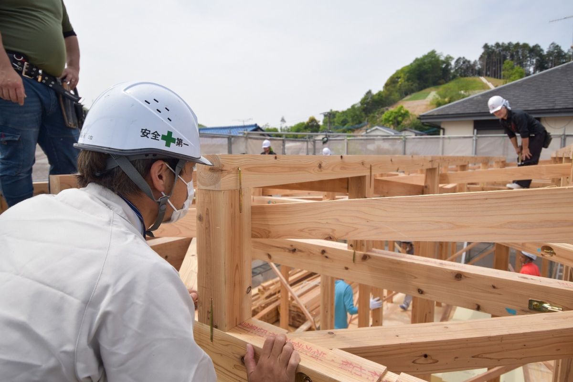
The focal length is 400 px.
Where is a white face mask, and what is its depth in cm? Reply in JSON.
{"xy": [185, 204], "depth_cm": 92.2}
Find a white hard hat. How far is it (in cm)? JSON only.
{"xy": [141, 124], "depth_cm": 81.1}
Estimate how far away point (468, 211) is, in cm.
79.1
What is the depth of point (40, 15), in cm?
119.5
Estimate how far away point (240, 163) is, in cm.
88.0
